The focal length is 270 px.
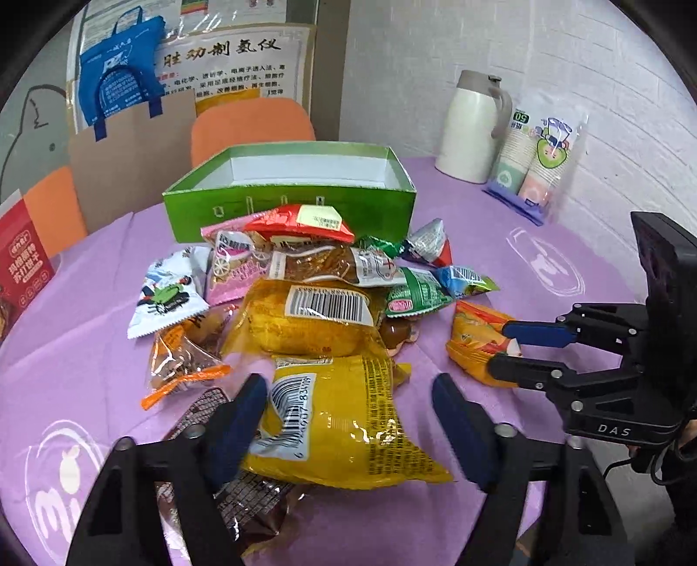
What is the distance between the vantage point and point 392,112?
70.9 cm

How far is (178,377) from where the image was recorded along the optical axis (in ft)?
0.442

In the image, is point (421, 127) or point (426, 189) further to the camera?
point (421, 127)

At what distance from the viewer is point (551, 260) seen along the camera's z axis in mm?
316

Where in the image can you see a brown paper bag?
(130, 147)

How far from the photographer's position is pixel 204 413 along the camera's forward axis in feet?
0.386

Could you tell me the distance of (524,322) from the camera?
17.0cm

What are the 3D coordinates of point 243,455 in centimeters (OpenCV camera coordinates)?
(-3.7, 5.2, 7.7)

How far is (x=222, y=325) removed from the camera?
16.9 centimetres

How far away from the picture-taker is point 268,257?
21.6cm

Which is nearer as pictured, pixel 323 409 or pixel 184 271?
pixel 323 409

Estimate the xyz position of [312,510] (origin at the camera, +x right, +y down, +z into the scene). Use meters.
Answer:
(-0.021, 0.112, 0.115)

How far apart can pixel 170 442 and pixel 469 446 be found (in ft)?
0.316

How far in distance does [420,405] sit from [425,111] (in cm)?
78.1

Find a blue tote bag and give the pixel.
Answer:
(117, 73)

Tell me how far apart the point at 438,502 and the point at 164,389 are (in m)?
0.177

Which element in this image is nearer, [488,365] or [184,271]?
[488,365]

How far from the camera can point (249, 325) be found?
0.540 ft

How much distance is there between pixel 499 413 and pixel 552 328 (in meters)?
0.072
